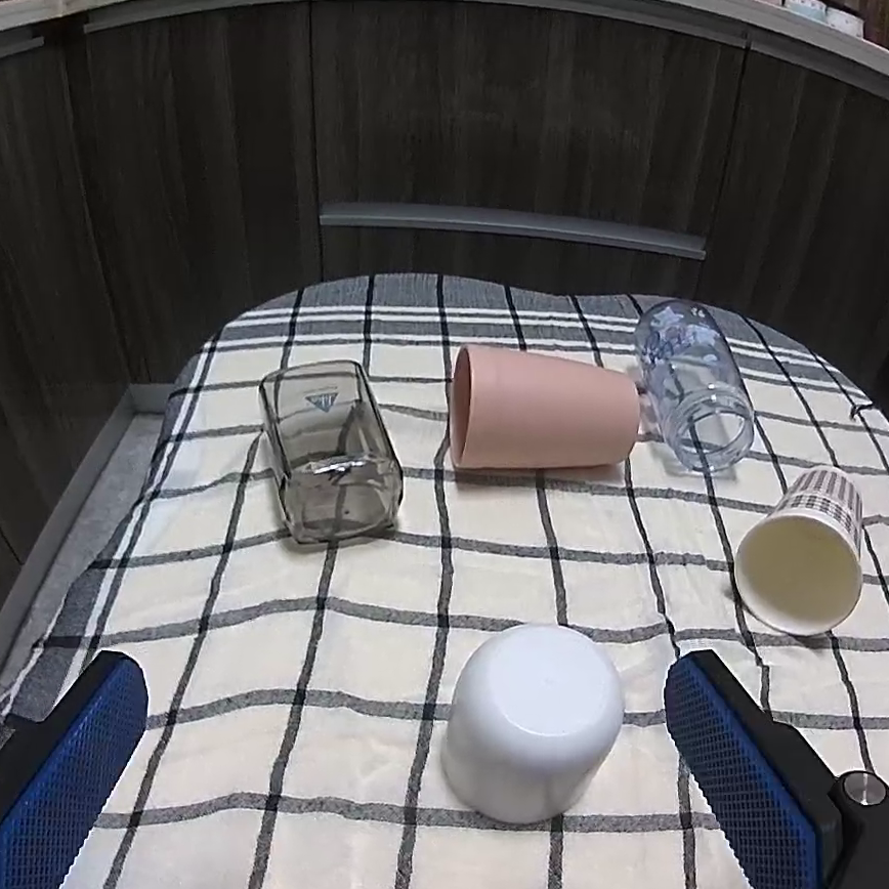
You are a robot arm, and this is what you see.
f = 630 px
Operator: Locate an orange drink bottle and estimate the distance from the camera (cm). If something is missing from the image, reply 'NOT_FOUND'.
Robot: NOT_FOUND
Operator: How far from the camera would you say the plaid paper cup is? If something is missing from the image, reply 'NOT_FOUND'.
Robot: ~27.2 cm
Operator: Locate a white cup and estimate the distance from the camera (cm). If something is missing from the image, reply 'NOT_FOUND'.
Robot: x=535, y=734, 19.4 cm
